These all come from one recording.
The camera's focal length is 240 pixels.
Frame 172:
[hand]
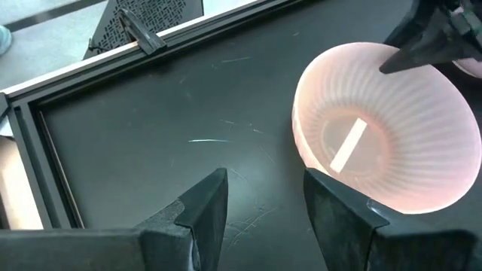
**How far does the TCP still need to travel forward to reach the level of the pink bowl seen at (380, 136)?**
17.6 centimeters

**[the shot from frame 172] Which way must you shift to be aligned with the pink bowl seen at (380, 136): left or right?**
right

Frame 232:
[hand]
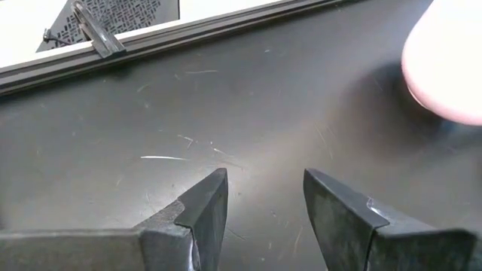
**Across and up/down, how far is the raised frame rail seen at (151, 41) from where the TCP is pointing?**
left by 12.1 centimeters, then up by 6.4 centimeters

